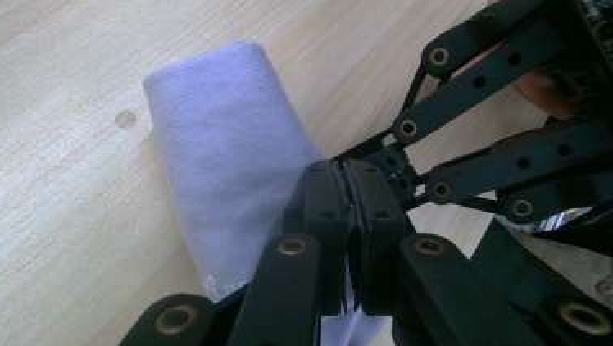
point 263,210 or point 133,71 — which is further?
point 133,71

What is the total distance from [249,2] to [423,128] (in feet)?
0.285

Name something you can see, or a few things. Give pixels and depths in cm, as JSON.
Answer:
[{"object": "cloth", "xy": [222, 143], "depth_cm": 8.4}]

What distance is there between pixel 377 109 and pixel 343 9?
0.048 meters

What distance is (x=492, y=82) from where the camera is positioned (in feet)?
0.324

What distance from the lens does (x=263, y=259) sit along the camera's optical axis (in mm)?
63

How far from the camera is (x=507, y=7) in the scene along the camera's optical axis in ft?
0.306

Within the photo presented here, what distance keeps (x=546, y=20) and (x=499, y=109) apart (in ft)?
0.386

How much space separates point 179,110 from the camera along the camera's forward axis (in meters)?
0.081

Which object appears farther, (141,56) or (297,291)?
(141,56)

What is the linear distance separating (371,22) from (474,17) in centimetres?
7.7

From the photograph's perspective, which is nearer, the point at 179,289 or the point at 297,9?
the point at 179,289

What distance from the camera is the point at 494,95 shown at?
201mm

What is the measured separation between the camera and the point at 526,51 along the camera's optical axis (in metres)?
0.094

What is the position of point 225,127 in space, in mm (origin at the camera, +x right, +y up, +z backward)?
(-19, 11, -84)

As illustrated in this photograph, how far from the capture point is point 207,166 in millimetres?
84

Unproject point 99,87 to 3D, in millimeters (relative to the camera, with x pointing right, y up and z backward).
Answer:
(-68, 28, -116)

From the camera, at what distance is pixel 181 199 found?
3.39 inches
